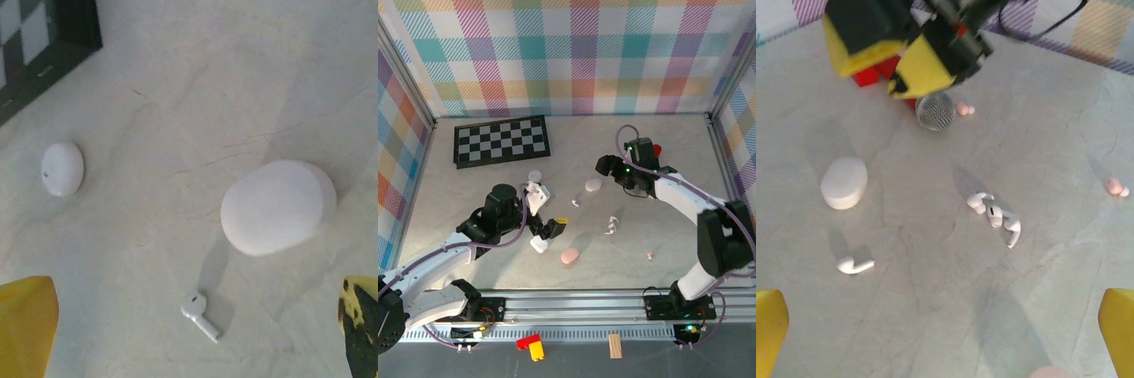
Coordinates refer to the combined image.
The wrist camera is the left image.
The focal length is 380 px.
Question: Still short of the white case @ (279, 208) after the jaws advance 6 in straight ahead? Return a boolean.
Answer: false

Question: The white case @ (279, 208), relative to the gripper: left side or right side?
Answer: right

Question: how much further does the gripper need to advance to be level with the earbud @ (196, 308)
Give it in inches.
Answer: 4.0 in

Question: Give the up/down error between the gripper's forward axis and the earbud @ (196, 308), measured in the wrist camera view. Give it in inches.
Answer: down 4.6 in

